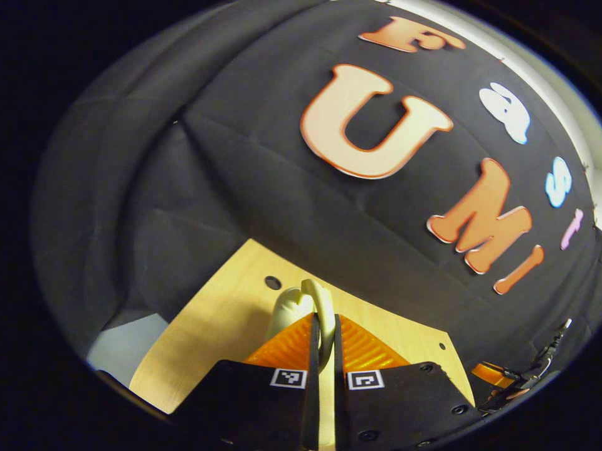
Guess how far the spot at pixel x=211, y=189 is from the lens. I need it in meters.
around 0.659 meters
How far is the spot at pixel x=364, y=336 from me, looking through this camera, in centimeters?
around 10.0 centimeters
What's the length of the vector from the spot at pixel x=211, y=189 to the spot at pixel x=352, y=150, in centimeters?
around 49.1 centimeters
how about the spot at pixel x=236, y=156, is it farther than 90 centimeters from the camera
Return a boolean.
false
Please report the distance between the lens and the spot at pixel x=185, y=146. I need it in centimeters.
around 55.6 centimeters
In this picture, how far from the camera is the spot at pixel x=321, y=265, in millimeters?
around 725 millimeters
